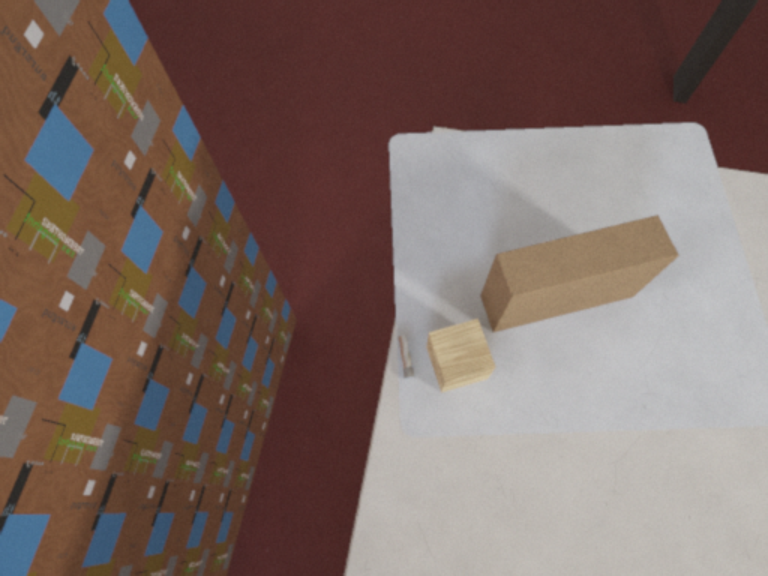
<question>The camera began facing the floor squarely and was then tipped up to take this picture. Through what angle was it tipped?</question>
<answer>22 degrees</answer>
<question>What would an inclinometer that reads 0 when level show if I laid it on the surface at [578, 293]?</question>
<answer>90 degrees</answer>
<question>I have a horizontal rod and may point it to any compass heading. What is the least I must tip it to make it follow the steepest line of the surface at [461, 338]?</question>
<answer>0 degrees</answer>
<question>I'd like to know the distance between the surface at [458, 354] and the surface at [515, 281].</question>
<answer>87 millimetres</answer>
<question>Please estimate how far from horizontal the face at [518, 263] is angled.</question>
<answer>0 degrees</answer>
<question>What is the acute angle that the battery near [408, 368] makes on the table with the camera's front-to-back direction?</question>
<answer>4 degrees</answer>
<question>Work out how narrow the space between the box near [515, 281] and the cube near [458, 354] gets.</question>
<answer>22 millimetres</answer>
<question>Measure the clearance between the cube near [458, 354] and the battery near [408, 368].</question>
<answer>17 millimetres</answer>
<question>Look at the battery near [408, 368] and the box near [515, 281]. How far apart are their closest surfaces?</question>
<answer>86 millimetres</answer>
